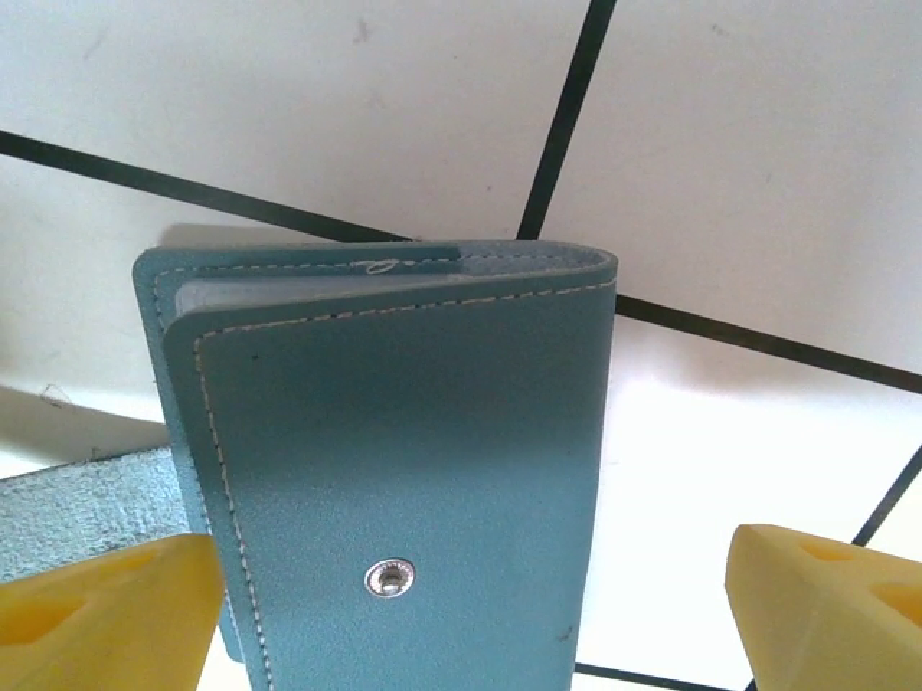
With x set to the dark strip at pixel (587,65)'s center column, would img[:, x:] contain the wallet at pixel (385,406)'s center?
No
If a strip of tape covers one side edge of the picture far enough to hide the dark strip at pixel (587,65) but not the wallet at pixel (385,406), which edge is it on: left or right?
Right
